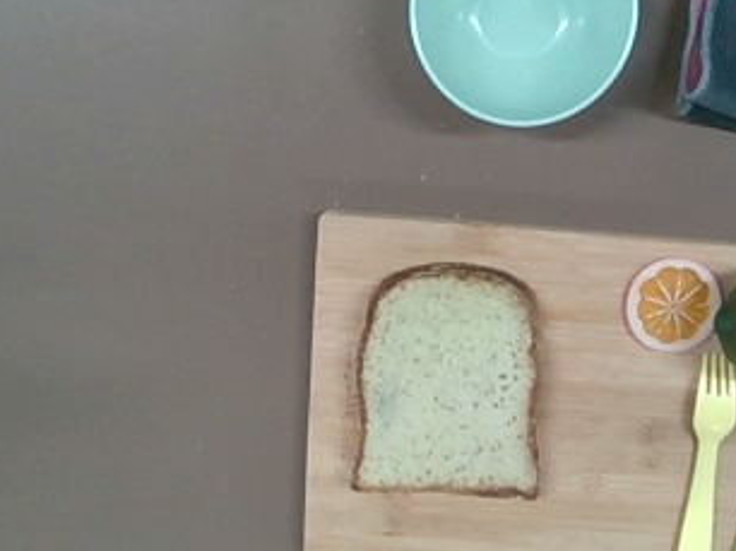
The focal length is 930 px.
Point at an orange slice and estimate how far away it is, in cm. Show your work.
Position in the image: (672, 304)
Edge pixels: (673, 258), (673, 352)
Size in pixels = 352 - 258 = 94 px
True size: about 5.7 cm
Depth = focal length * true size / size in pixels = 930 * 5.7 / 94 = 56.4 cm
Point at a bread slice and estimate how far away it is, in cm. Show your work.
Position in the image: (448, 371)
Edge pixels: (444, 491), (454, 263)
Size in pixels = sqrt((454 - 444)^2 + (491 - 263)^2) = 228 px
True size: about 14.7 cm
Depth = focal length * true size / size in pixels = 930 * 14.7 / 228 = 60.0 cm
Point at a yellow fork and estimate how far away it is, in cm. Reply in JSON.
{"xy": [715, 412], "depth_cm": 56.6}
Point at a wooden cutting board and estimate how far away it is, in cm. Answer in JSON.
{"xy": [592, 537], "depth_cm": 59.7}
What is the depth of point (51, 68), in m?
0.558
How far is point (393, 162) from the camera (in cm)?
56.3
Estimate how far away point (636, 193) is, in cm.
56.2
